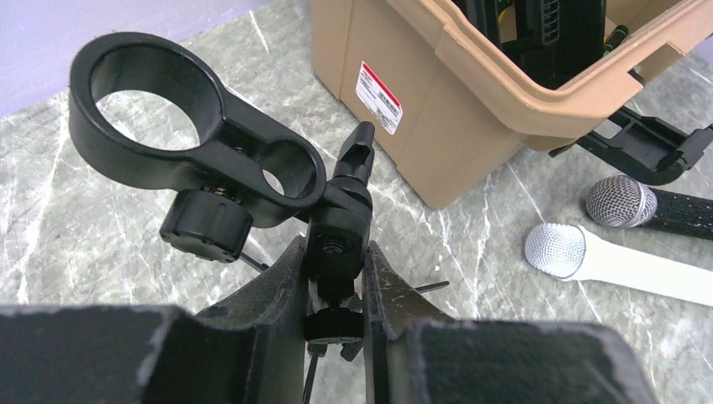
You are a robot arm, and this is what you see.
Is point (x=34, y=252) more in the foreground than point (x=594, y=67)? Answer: Nope.
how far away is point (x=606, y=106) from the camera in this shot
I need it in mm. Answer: Roughly 178mm.
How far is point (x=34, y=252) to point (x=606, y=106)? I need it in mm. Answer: Roughly 386mm.
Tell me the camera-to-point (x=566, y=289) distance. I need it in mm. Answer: Roughly 325mm.
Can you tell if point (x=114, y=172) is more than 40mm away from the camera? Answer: Yep.
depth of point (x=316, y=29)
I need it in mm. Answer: Roughly 319mm.
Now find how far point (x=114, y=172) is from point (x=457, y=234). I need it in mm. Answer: Roughly 295mm.
